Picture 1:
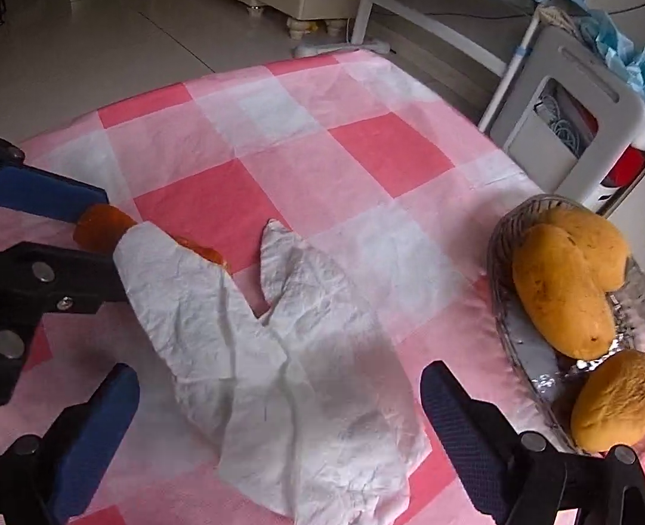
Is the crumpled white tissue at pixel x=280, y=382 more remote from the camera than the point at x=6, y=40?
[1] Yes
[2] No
[2] No
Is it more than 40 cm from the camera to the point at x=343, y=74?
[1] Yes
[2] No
[2] No
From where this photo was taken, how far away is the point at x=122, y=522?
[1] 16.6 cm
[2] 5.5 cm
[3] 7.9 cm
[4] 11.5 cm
[3] 7.9 cm
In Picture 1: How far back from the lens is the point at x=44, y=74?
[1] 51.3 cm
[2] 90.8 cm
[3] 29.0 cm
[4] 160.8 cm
[2] 90.8 cm
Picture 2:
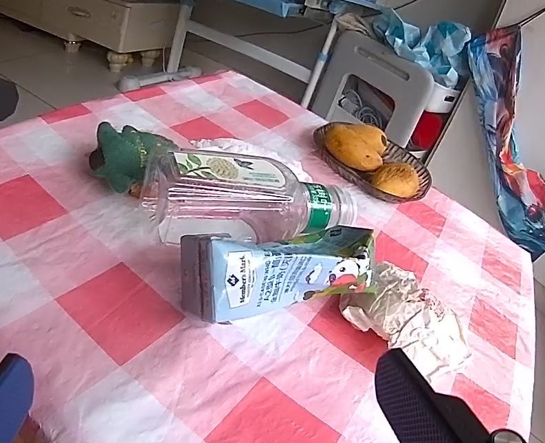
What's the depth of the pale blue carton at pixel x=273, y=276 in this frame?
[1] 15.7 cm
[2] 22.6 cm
[2] 22.6 cm
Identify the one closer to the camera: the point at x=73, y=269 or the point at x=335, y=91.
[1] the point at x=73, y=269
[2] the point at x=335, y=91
[1] the point at x=73, y=269
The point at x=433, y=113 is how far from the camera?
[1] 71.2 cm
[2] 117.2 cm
[2] 117.2 cm
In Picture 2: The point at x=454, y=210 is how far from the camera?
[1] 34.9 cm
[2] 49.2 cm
[2] 49.2 cm
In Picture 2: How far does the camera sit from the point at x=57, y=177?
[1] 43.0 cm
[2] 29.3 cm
[2] 29.3 cm
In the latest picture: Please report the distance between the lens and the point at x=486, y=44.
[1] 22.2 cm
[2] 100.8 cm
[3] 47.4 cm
[2] 100.8 cm
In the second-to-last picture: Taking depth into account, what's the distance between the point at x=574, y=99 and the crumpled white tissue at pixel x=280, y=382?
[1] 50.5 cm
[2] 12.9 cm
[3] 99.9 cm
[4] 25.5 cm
[3] 99.9 cm
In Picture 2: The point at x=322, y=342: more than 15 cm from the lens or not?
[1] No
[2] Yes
[2] Yes
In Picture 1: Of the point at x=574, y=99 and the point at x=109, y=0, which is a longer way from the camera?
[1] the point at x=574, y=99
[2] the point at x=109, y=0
[2] the point at x=109, y=0
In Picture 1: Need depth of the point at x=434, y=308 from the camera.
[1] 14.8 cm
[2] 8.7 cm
[1] 14.8 cm
